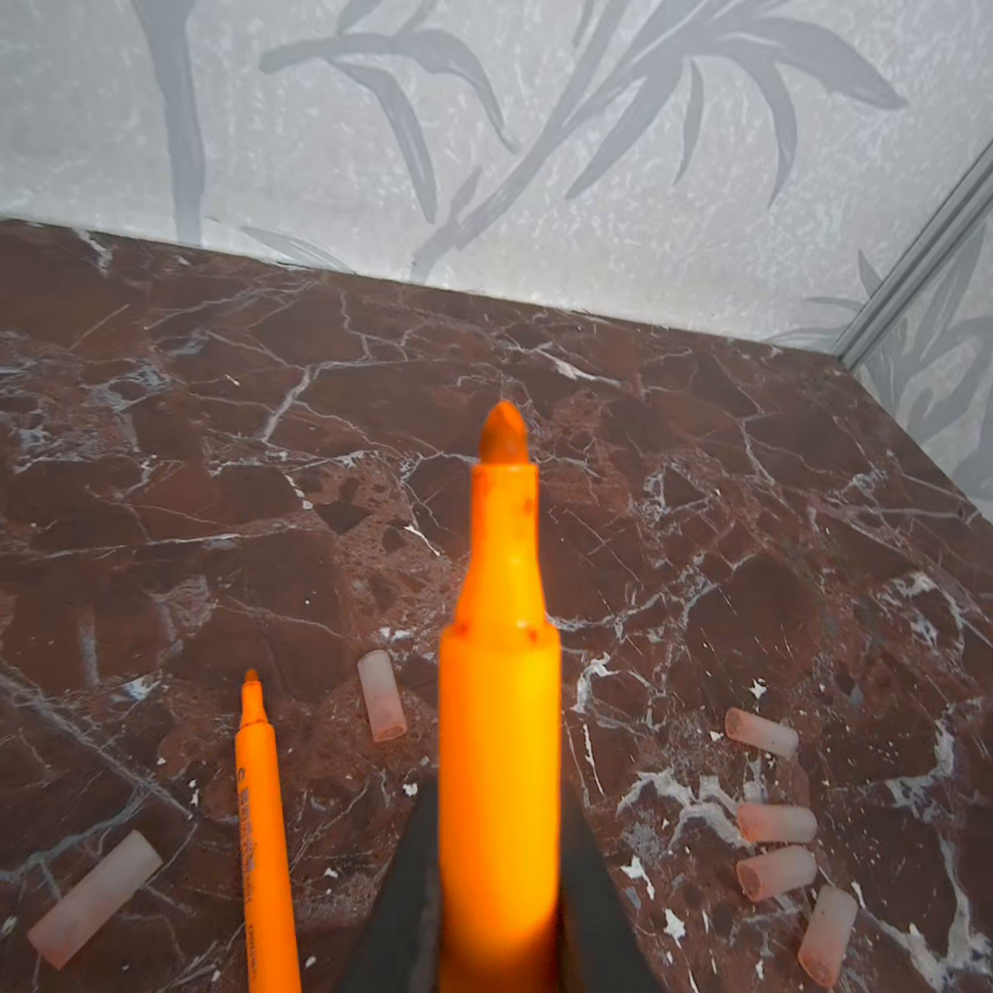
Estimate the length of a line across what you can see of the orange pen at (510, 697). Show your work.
Physical size ≈ 1.4 cm
Edges: (439, 697), (559, 698)
Size in pixels = sqrt((559 - 439)^2 + (698 - 697)^2) = 120 px
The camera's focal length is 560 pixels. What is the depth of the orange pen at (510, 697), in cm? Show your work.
Depth = focal length * physical size / size in pixels = 560 * 1.4 / 120 = 6.5 cm
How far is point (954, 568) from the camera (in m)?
0.494
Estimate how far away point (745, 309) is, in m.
0.704
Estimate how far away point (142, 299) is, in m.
0.401
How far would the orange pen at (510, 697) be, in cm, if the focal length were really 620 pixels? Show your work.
Depth = focal length * physical size / size in pixels = 620 * 1.4 / 120 = 7.2 cm
